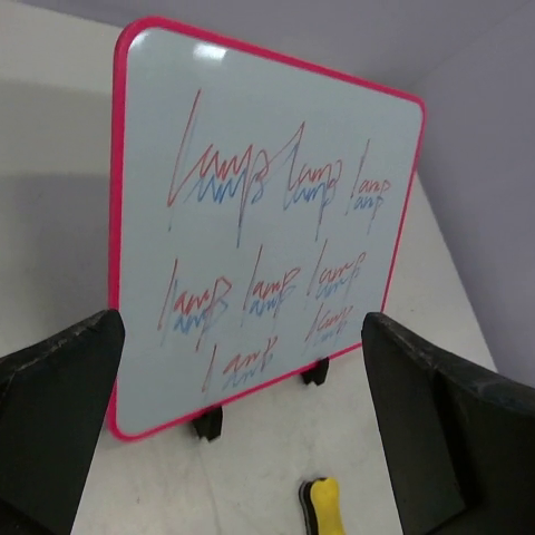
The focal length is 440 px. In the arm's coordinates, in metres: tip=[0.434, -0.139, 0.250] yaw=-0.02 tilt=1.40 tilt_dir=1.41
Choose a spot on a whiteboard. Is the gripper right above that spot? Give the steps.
Whiteboard: pixel (262, 166)
Spot straight below the gripper: (46, 408)
Offset right in the picture ≈ 0.078 m
Offset up in the picture ≈ 0.163 m
Picture right, in the arm's axes = (cos(yaw), sin(yaw)) = (cos(-0.02), sin(-0.02)) = (1.000, -0.020)
Picture up, in the arm's axes = (-sin(yaw), cos(yaw)) = (0.020, 1.000)
Move = offset right * picture right + offset up * picture up = 0.078 * (1.000, -0.020) + 0.163 * (0.020, 1.000) = (0.081, 0.161) m
New position = tip + move = (0.434, -0.139) + (0.081, 0.161) = (0.515, 0.022) m
Length of the move = sqrt(0.081^2 + 0.161^2) = 0.180 m
Lined up (within 0.02 m)? 0.180 >= 0.02, so no
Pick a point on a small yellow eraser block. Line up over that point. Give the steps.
Small yellow eraser block: pixel (317, 495)
Spot straight below the gripper: (46, 408)
Offset right in the picture ≈ 0.255 m
Offset up in the picture ≈ -0.056 m
Picture right, in the arm's axes = (cos(yaw), sin(yaw)) = (cos(-0.02), sin(-0.02)) = (1.000, -0.020)
Picture up, in the arm's axes = (-sin(yaw), cos(yaw)) = (0.020, 1.000)
Move = offset right * picture right + offset up * picture up = 0.255 * (1.000, -0.020) + (-0.056) * (0.020, 1.000) = (0.254, -0.061) m
New position = tip + move = (0.434, -0.139) + (0.254, -0.061) = (0.688, -0.200) m
Length of the move = sqrt(0.254^2 + (-0.061)^2) = 0.261 m
Already lined up (within 0.02 m)? 0.261 >= 0.02, so no
